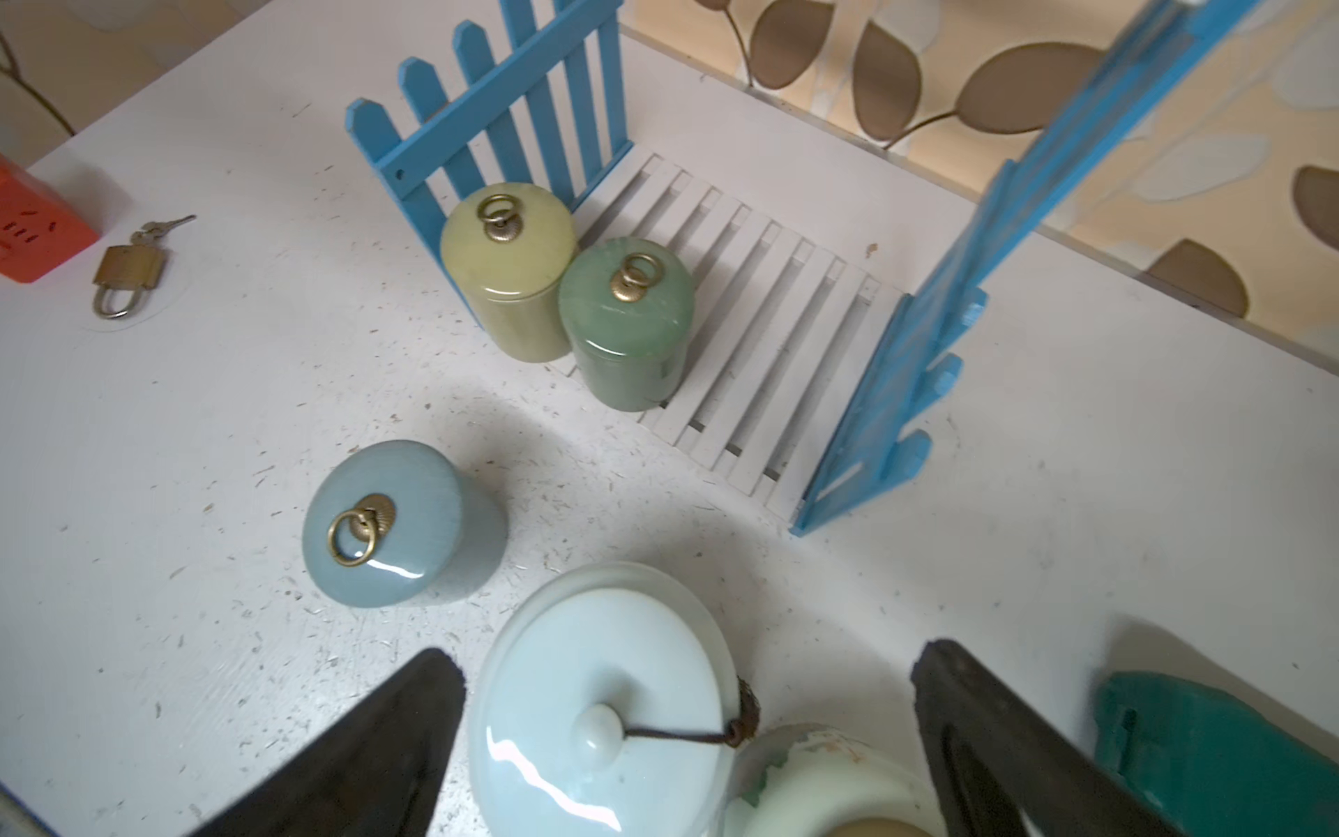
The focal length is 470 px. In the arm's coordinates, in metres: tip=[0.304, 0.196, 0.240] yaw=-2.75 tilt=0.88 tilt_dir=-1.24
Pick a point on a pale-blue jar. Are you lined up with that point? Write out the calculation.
Pale-blue jar: pixel (600, 723)
Where the gripper would land if lowered vertically: (664, 651)
Offset right in the image ≈ -0.026 m
Offset up in the image ≈ -0.025 m
Image right, in the arm's axes = (cos(yaw), sin(yaw)) = (cos(-2.75), sin(-2.75)) = (-0.924, -0.382)
Image up, in the arm's axes = (-sin(yaw), cos(yaw)) = (0.382, -0.924)
Move = offset right × image right + offset up × image up = -0.026 × (-0.924, -0.382) + (-0.025) × (0.382, -0.924) = (0.014, 0.033) m
Goal = tip + move = (0.304, 0.196) + (0.014, 0.033) = (0.318, 0.229) m
Distance to move = √(0.014² + 0.033²) = 0.036 m
Lined up (within 0.02 m)? 0.036 ≥ 0.02, so no
